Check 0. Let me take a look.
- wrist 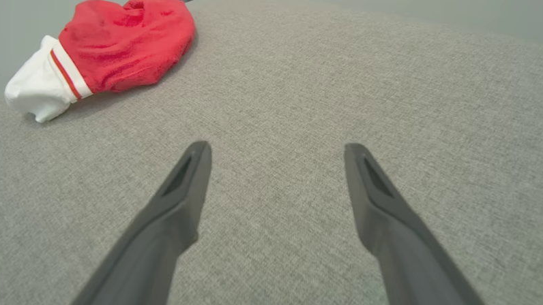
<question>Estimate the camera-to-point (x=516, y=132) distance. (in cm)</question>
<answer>18.6</answer>
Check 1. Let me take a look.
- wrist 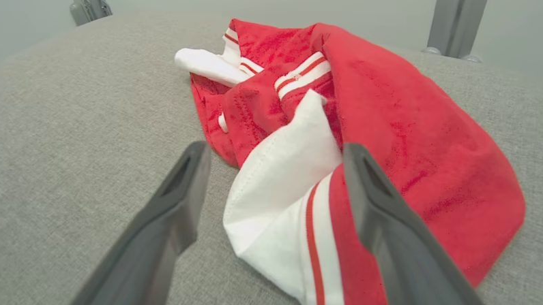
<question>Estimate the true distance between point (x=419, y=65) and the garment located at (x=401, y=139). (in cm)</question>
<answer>19.8</answer>
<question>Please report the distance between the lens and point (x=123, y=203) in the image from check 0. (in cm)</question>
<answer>20.0</answer>
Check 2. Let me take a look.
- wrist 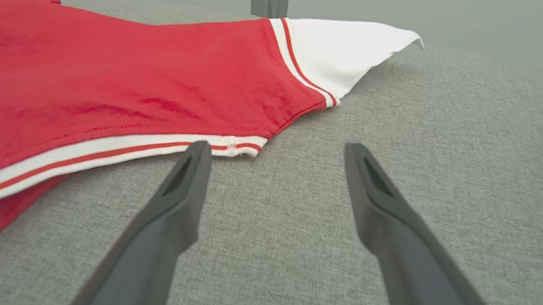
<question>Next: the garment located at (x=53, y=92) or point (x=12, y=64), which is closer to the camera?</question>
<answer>garment located at (x=53, y=92)</answer>
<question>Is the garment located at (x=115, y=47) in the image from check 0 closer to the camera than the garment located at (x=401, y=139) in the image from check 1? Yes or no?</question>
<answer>no</answer>
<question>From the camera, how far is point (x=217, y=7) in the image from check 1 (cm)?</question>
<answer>80.1</answer>
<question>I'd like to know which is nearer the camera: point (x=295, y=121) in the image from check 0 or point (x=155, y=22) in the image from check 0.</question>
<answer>point (x=295, y=121) in the image from check 0</answer>
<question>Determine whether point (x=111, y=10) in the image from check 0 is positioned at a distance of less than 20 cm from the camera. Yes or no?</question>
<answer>no</answer>
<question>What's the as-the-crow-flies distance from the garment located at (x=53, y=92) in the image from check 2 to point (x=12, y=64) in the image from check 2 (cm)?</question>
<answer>6.8</answer>
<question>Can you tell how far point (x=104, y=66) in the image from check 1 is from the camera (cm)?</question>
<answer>37.0</answer>
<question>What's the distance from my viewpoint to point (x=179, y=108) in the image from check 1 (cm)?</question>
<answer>29.3</answer>
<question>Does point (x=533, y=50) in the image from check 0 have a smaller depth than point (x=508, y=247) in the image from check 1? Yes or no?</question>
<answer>no</answer>
